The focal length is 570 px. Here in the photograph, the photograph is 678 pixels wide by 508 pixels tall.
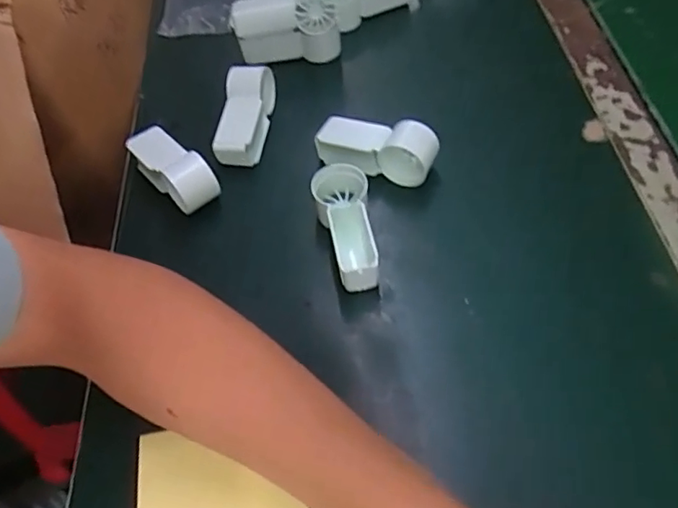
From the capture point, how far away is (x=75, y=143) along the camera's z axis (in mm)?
442

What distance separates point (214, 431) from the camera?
0.29 meters

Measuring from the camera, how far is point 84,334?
0.997ft

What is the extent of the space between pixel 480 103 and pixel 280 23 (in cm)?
22.1

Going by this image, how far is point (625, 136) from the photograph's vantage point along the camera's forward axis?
1.522ft

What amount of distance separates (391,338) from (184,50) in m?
0.37

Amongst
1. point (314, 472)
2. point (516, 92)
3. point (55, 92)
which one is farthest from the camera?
point (516, 92)

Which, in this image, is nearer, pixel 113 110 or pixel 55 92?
pixel 55 92

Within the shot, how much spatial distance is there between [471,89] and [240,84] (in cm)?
25.2

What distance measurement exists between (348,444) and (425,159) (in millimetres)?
234

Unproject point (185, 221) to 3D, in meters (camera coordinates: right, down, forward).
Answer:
(-0.121, -0.026, 0.446)

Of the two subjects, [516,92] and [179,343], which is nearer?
[179,343]

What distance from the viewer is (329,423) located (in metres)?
0.29

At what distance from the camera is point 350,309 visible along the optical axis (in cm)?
39.3

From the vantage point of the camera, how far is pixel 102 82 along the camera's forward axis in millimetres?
469

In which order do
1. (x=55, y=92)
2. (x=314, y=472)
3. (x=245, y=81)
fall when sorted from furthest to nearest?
(x=245, y=81) → (x=55, y=92) → (x=314, y=472)

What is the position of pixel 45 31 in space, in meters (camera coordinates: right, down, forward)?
(-0.207, -0.157, 0.402)

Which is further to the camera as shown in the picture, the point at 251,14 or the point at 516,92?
the point at 516,92

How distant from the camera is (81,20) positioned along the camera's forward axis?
441 mm

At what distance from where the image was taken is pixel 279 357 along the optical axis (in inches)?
12.29

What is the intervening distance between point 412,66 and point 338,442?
43.4cm

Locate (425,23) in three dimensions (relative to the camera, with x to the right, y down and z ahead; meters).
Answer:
(0.091, -0.244, 0.601)

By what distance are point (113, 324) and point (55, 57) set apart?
22.4 centimetres
